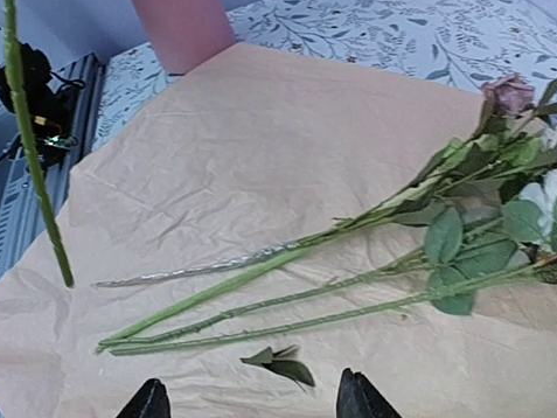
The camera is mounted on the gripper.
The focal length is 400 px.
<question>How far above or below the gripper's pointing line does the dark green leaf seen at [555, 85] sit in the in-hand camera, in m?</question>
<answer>Up: 0.057 m</answer>
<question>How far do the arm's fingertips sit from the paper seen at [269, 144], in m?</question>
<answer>0.334 m</answer>
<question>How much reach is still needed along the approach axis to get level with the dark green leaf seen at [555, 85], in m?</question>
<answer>0.222 m</answer>
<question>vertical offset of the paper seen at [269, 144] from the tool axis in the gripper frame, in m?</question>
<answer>Down: 0.043 m</answer>
